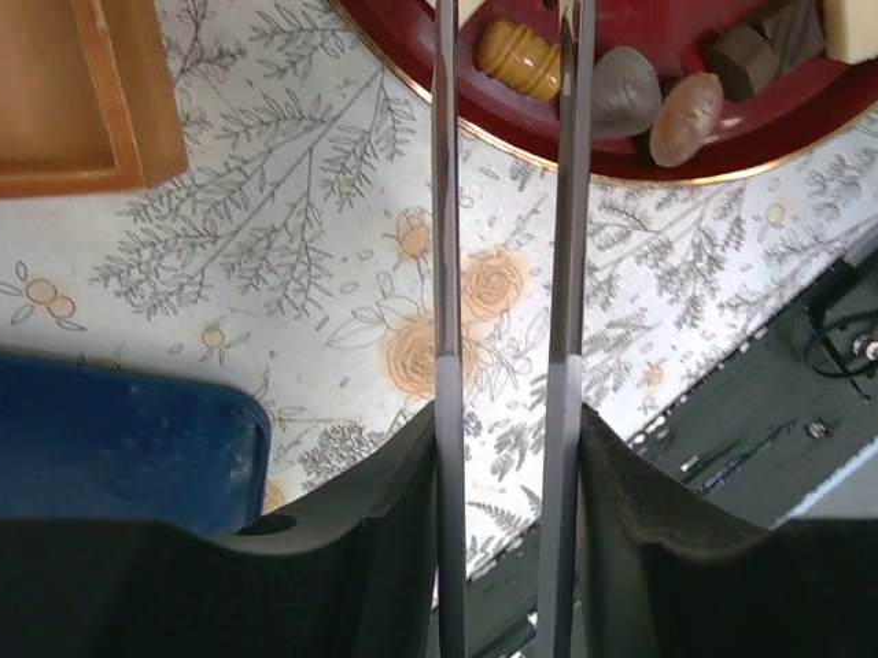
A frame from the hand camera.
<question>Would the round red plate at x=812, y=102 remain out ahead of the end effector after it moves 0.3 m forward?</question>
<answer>No.</answer>
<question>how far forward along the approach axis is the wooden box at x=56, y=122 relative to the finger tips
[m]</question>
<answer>I'd say 0.094 m.</answer>
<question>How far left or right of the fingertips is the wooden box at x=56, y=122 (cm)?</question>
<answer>Roughly 14.9 cm to the left for the wooden box at x=56, y=122.</answer>
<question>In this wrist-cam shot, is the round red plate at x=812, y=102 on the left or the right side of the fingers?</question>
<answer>Going by the photo, right.</answer>
